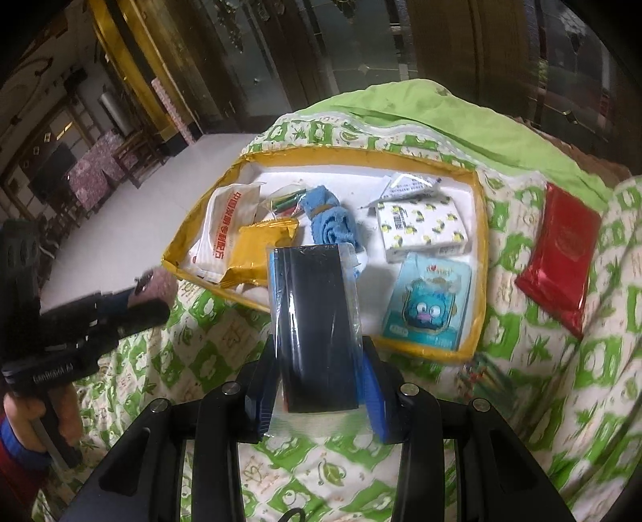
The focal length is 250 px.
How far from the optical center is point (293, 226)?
0.24m

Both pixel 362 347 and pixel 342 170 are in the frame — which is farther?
pixel 342 170

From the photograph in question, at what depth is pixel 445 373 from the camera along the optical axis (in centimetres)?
15.1

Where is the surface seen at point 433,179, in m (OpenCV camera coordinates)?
(0.123, -0.103, 0.226)

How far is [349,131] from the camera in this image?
0.929ft

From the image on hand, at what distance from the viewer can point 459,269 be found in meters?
0.17

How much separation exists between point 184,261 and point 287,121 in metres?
0.27

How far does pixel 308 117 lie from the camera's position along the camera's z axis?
326mm

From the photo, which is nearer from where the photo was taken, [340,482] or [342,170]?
[340,482]

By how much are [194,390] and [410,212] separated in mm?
253

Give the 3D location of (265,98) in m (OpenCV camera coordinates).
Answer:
(-0.335, -1.146, 1.253)

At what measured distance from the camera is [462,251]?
18.2 centimetres

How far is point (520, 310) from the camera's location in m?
0.15

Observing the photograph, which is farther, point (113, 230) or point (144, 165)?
point (144, 165)

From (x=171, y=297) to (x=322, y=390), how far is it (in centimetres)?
12.3

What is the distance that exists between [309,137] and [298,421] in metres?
0.34

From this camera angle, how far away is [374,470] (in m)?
0.13
